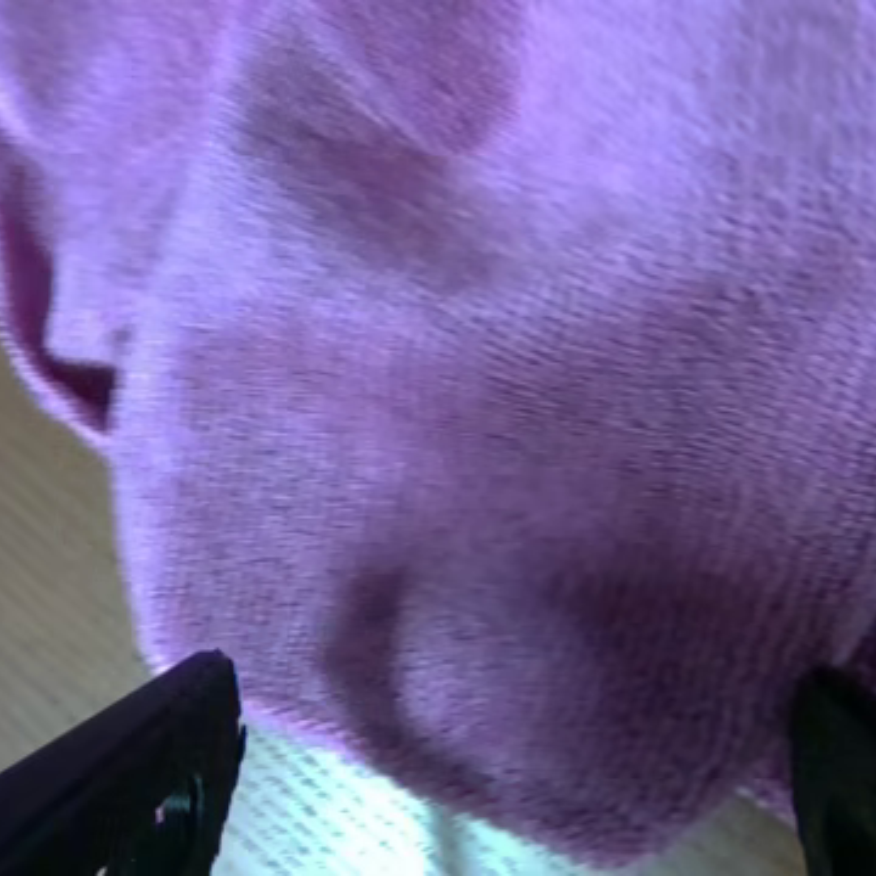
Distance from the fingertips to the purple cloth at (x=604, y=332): 5 centimetres.
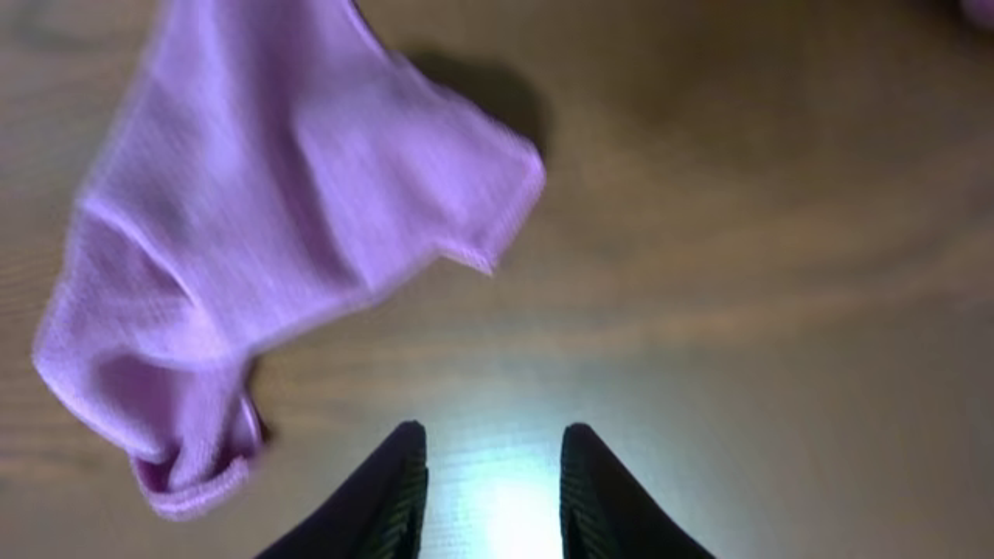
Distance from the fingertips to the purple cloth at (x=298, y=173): 17 centimetres.
